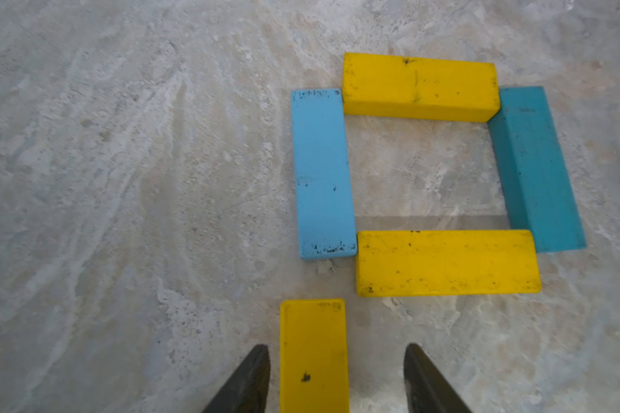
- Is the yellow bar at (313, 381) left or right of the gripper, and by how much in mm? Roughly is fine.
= left 10
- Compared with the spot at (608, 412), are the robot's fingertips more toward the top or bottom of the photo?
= top
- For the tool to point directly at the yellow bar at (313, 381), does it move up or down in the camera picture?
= down
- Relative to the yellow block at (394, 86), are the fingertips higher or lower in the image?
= lower
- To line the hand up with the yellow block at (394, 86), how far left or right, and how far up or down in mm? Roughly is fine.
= right 32, up 80
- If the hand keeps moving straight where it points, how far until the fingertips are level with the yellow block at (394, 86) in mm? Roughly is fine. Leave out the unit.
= 96
